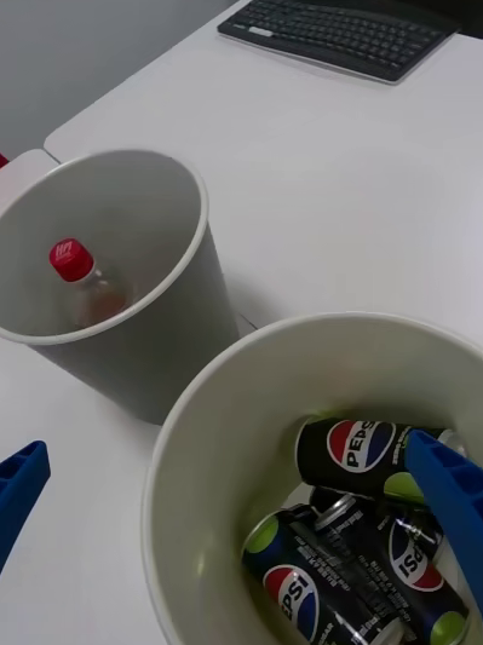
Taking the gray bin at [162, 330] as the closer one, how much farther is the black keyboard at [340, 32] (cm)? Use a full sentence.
The distance from the camera to the black keyboard at [340, 32] exceeds that to the gray bin at [162, 330] by 47.7 centimeters.

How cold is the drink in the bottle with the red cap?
The photo can't show how cold the drink is, so I can't tell.

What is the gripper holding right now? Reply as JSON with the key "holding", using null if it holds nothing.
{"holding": null}

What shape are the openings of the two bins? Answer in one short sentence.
The openings of both bins are round.

